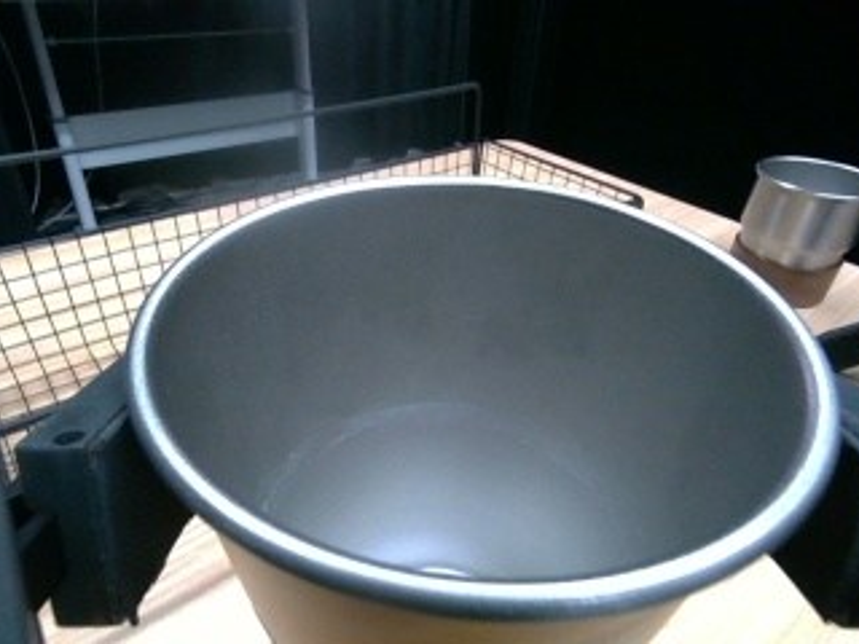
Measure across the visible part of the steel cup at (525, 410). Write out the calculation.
Physical span ≈ 7.2 cm
Edges: (132, 410), (836, 410)
Apparent span = 836 − 132 = 704 px
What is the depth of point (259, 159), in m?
2.226
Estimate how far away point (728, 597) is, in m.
0.227
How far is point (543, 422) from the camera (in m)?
0.112
